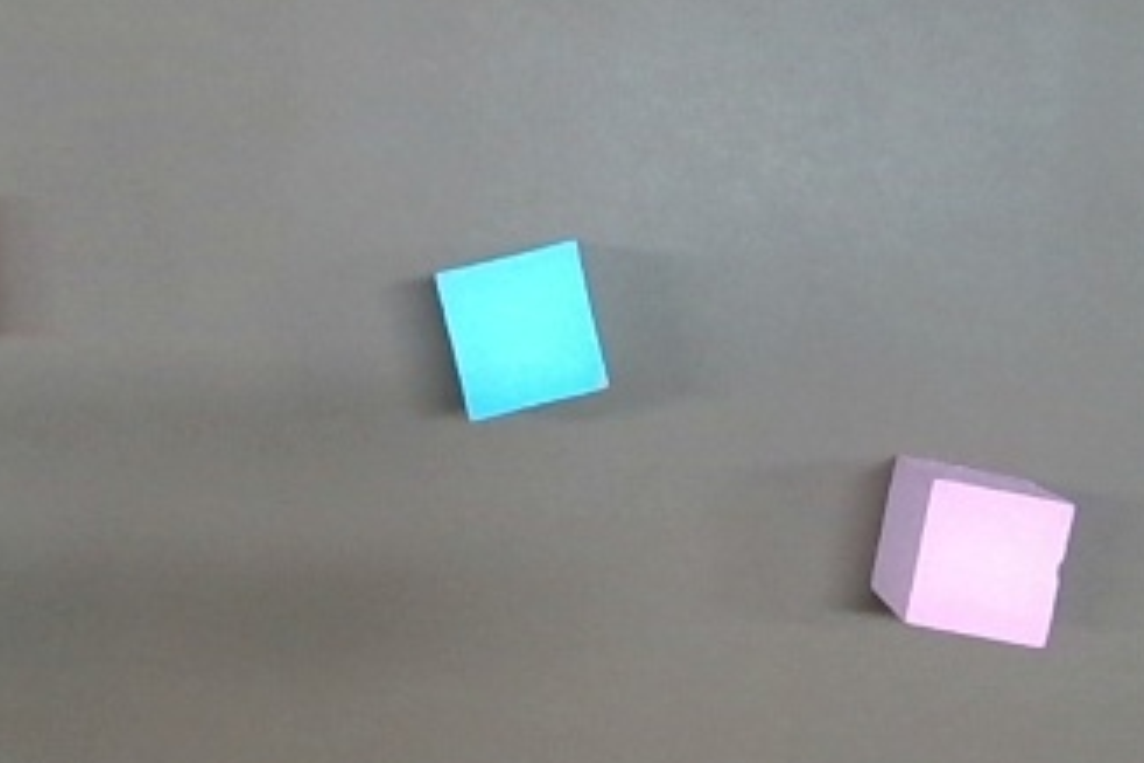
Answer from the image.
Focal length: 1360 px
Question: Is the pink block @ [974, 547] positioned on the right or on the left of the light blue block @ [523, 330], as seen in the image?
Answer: right

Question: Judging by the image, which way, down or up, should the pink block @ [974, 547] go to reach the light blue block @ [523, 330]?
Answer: up

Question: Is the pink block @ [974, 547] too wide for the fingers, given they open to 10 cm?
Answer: no

